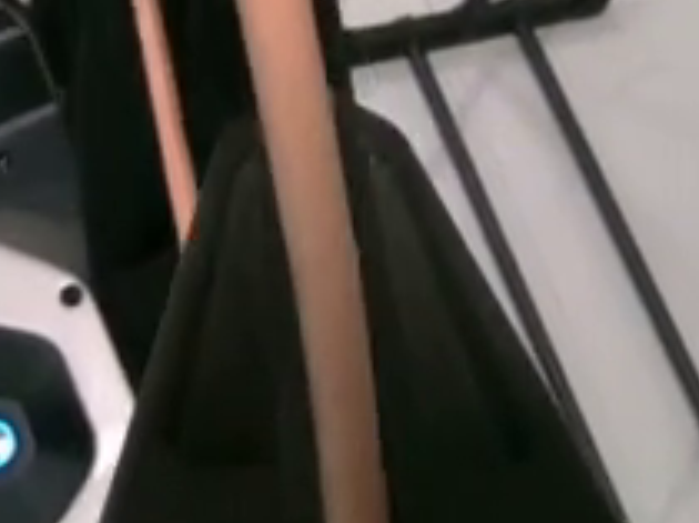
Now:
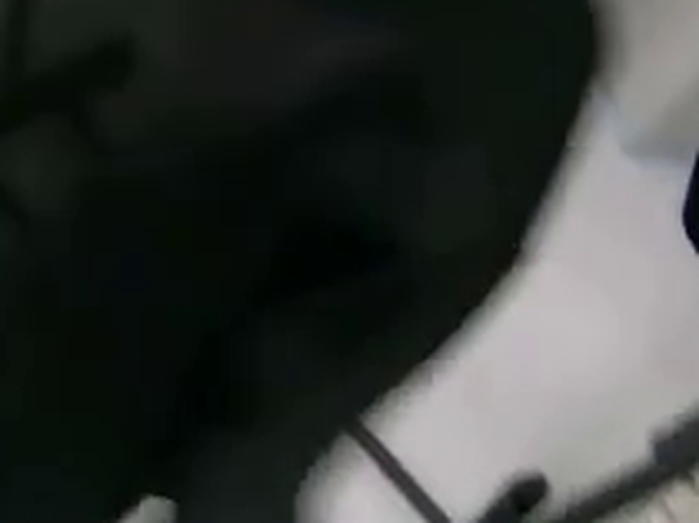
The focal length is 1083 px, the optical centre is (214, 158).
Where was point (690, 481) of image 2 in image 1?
out of view
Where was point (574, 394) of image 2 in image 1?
out of view
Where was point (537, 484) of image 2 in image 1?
out of view
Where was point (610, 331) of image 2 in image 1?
out of view
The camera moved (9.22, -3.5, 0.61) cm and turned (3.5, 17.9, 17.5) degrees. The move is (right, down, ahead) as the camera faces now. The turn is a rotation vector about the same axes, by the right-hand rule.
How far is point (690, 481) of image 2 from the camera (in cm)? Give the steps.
In image 1: out of view, so can't triangulate
Depth ≈ 73.8 cm
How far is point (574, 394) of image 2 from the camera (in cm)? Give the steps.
In image 1: out of view, so can't triangulate
Depth ≈ 129.8 cm
